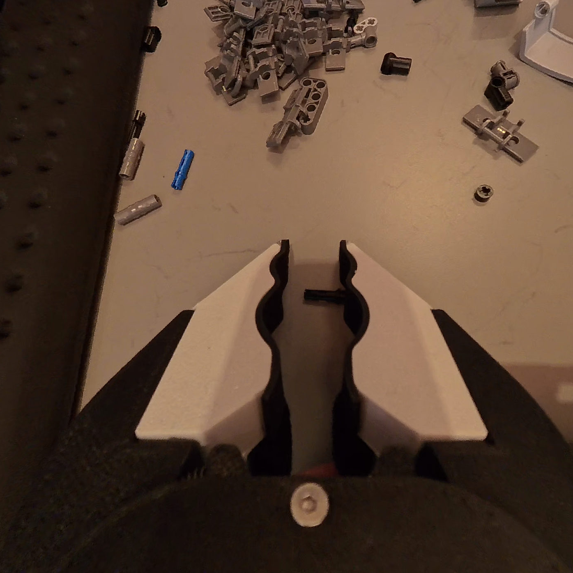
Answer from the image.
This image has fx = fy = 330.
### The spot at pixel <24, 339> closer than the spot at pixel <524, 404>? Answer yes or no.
no

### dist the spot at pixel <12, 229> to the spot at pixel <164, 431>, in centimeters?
Best guess: 16.8 cm.

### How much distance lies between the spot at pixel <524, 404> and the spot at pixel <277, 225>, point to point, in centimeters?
13.1 cm

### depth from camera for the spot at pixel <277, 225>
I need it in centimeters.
The spot at pixel <277, 225> sits about 17.1 cm away.

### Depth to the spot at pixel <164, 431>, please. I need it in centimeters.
Looks like 6.6 cm.

